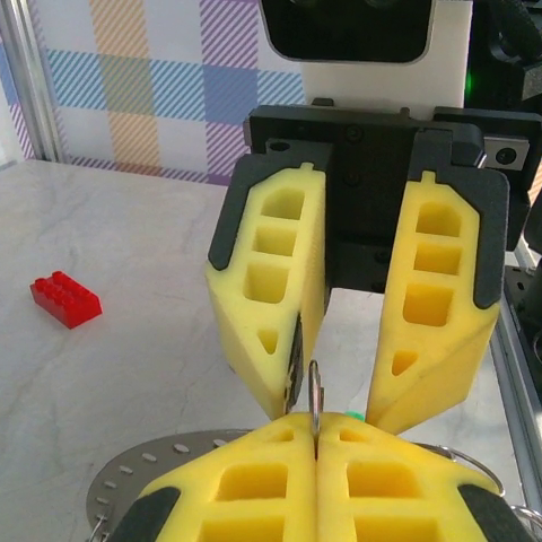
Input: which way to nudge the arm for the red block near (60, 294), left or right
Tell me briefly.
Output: Left, no doubt.
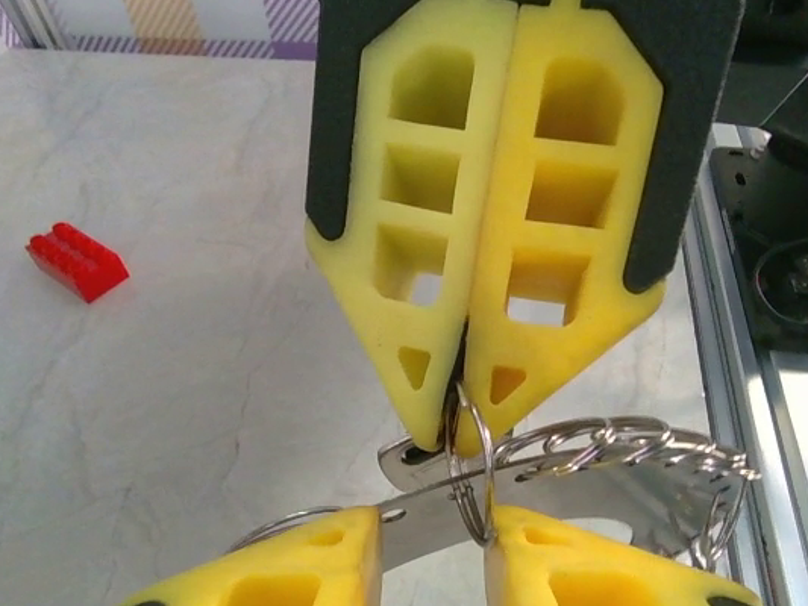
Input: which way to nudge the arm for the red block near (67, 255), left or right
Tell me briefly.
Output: Left, no doubt.
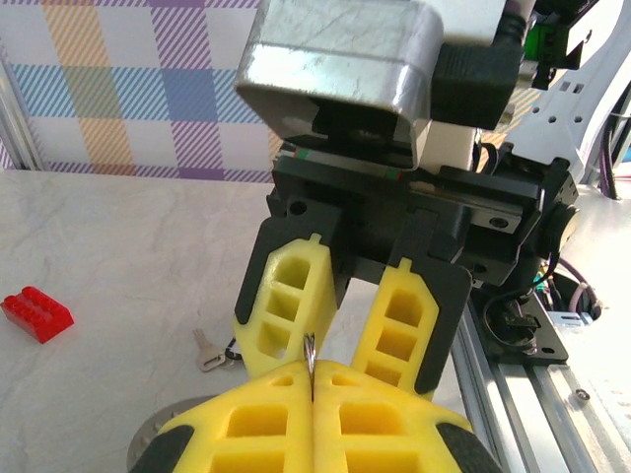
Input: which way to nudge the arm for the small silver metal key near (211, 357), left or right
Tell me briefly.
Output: Left, no doubt.
